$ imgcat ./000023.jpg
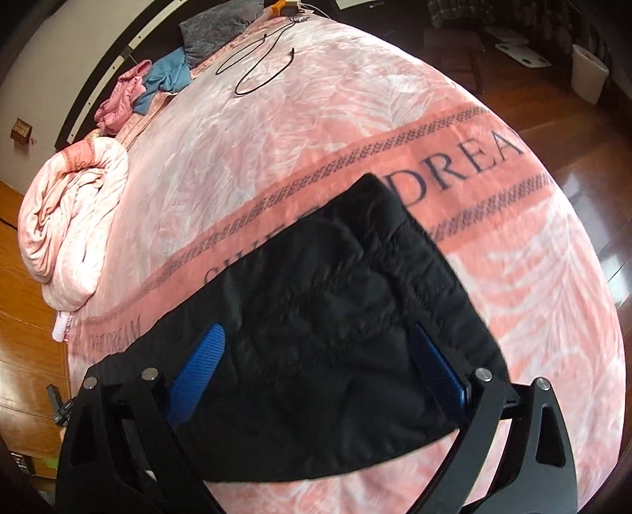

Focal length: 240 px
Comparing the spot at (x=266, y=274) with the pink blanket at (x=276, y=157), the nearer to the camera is the spot at (x=266, y=274).
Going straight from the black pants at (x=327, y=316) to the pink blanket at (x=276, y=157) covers 0.21 m.
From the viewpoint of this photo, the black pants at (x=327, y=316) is 0.18 m away.
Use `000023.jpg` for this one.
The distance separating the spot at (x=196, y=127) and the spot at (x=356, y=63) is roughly 0.38 m.
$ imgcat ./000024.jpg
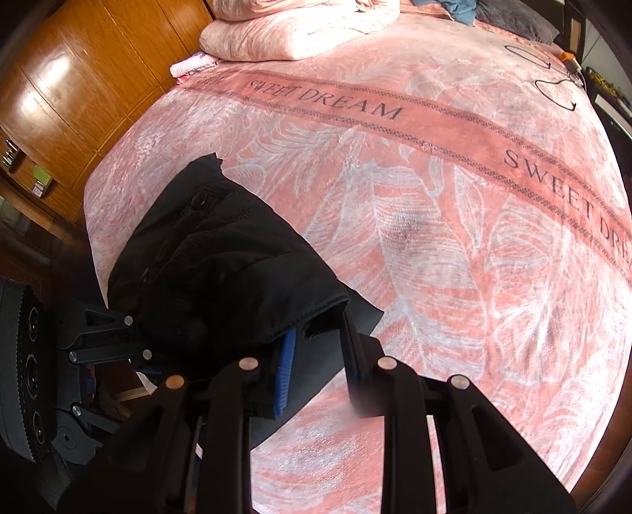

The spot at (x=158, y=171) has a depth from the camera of 0.43 m.
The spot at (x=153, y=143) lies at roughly 0.52 m from the camera.
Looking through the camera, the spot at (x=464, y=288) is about 0.21 m away.
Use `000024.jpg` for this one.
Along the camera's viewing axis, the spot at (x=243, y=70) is 0.56 m out.
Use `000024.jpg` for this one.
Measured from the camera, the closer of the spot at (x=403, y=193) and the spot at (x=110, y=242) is the spot at (x=403, y=193).
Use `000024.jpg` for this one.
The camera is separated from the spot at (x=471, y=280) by 0.21 m.
